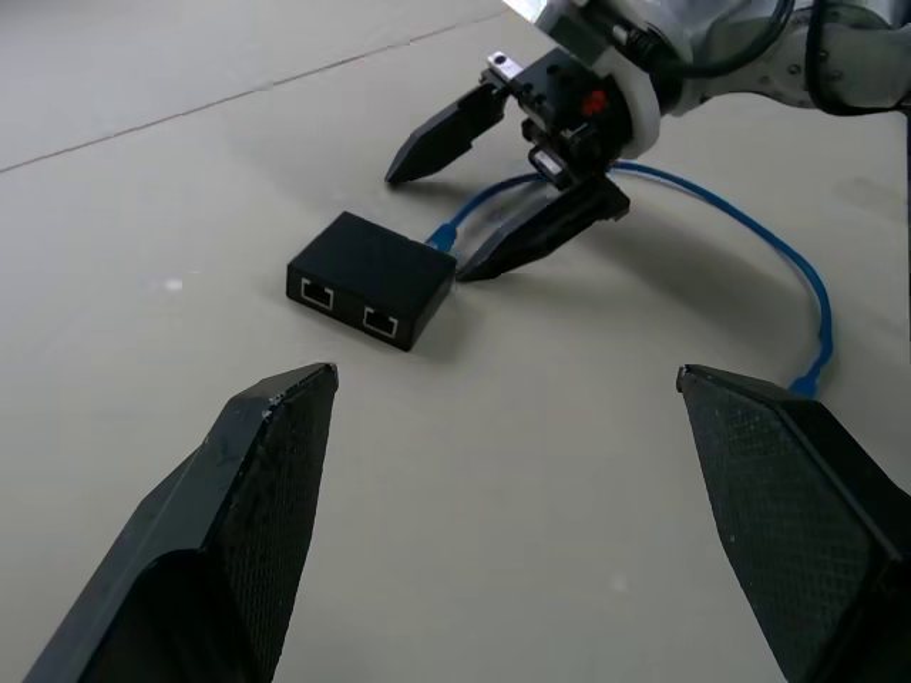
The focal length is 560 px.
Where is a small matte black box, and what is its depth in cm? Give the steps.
Pixel: (362, 273)
Edge pixels: (306, 249), (438, 307)
Size in the image = √((438 - 306)² + (307 - 249)²) = 144 px
Real size ≈ 5.9 cm
Depth = focal length × real size / size in the image = 560 × 5.9 / 144 = 22.9 cm
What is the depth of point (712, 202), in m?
0.367
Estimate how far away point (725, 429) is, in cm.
8.5
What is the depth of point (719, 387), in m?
0.088
